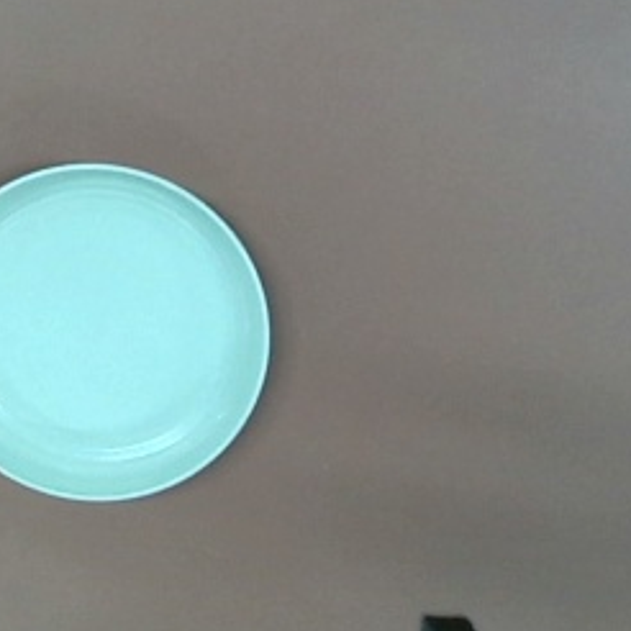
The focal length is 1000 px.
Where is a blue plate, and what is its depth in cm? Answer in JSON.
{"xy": [96, 311], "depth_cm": 58.0}
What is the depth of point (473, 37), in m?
0.548
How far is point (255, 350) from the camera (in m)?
0.569
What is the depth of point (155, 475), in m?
0.588
